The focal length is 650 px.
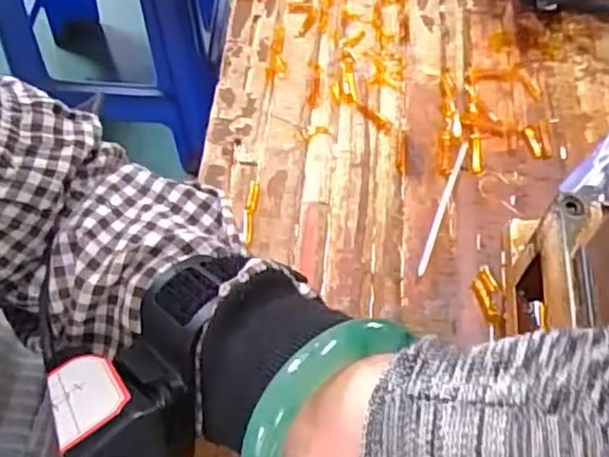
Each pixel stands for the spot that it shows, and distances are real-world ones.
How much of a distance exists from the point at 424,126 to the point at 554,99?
9.9cm

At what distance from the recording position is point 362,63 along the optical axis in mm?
469

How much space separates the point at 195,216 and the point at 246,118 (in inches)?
6.74

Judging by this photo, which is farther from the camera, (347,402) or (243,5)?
(243,5)

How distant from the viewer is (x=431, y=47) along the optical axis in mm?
487

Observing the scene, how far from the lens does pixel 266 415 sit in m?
0.17

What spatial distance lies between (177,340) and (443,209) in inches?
8.88

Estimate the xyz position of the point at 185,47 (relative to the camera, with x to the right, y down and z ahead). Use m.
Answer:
(-0.214, -0.325, 1.173)

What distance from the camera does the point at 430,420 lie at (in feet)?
0.51

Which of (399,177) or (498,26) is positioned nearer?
(399,177)

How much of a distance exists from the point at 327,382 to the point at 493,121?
1.032 ft

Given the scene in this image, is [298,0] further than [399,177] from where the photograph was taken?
Yes

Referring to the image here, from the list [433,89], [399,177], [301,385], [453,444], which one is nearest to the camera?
[453,444]

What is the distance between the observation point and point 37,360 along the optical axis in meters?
0.41

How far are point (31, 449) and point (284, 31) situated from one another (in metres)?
0.33

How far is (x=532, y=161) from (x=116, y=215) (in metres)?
0.28

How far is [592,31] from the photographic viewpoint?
1.645 feet

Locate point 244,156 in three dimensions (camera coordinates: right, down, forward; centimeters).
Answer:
(-3.9, -4.6, 42.1)

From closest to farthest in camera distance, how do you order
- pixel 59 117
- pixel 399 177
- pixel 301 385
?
pixel 301 385, pixel 59 117, pixel 399 177

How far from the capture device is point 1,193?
0.25 meters

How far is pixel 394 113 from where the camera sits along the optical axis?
0.45 meters

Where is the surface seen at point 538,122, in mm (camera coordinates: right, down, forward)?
(160, -72, 448)

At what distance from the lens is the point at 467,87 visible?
463 millimetres
